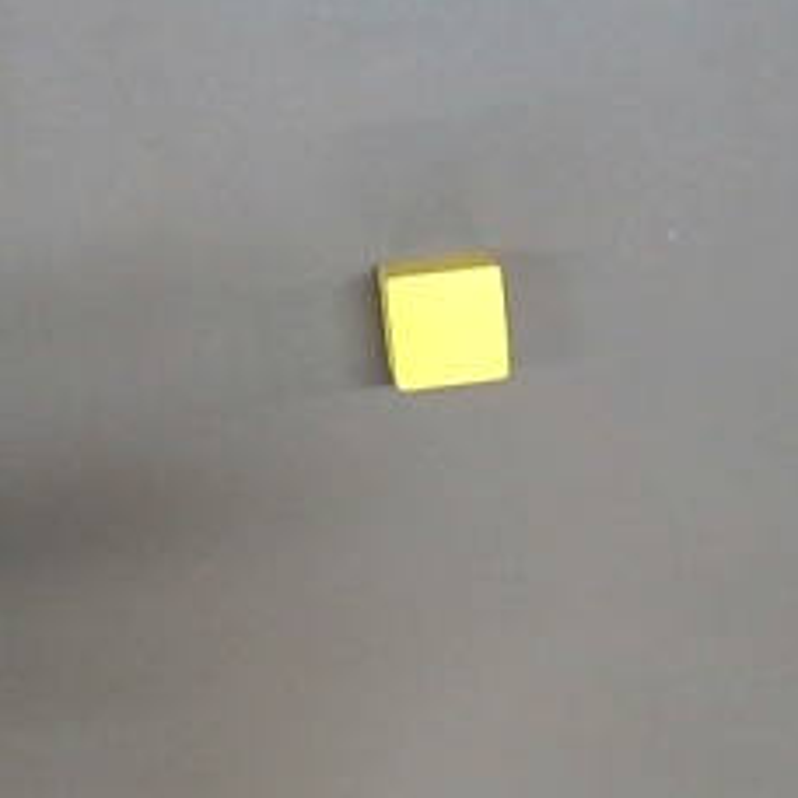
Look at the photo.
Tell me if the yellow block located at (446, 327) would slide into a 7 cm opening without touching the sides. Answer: yes
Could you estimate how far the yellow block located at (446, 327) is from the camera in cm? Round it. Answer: about 58 cm
